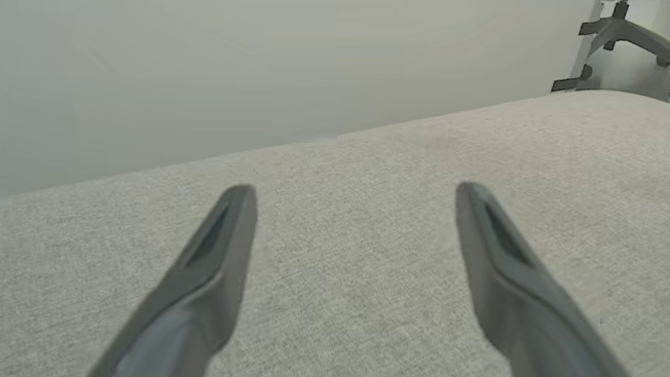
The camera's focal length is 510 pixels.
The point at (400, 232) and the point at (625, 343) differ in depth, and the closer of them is the point at (625, 343).
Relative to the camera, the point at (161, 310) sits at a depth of 7.8 cm.
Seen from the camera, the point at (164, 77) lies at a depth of 46.6 cm.
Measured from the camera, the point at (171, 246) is 23.0 cm away.
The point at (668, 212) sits 31.0 cm from the camera.
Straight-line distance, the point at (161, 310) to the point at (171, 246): 16.0 cm.
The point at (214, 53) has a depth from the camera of 47.6 cm.
